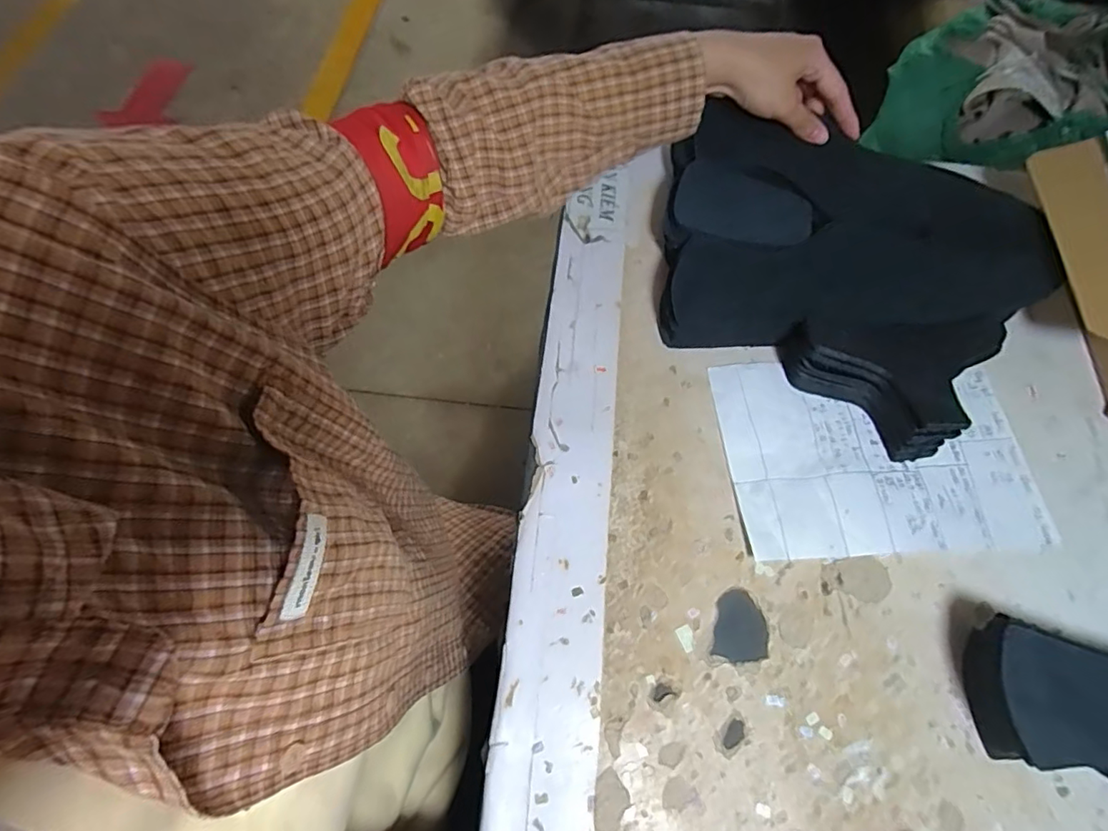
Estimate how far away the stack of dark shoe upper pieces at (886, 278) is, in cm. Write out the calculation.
Opposite edges: (672, 174), (1004, 341)
True size ≈ 28.7 cm
Apparent size = √((1004 − 672)² + (341 − 174)²) = 372 px
Focal length ≈ 550 px
Depth = focal length × true size ÷ apparent size = 550 × 28.7 ÷ 372 = 42.4 cm
